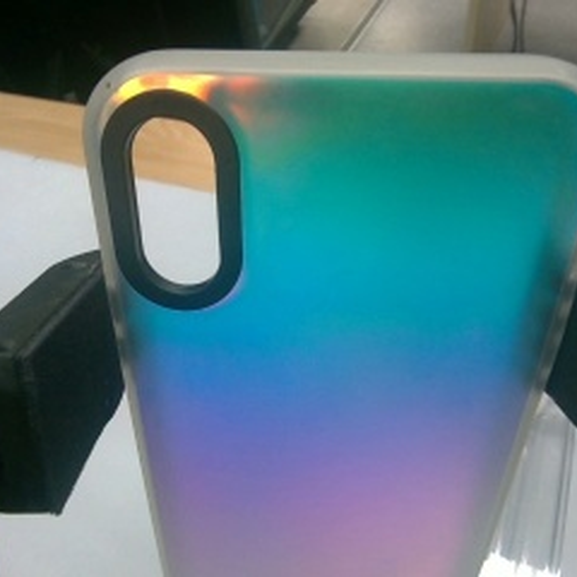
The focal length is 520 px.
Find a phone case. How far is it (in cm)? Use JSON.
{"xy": [359, 325], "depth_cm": 8.1}
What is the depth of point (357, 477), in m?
0.10
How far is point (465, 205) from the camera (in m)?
0.07
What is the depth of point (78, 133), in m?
0.53
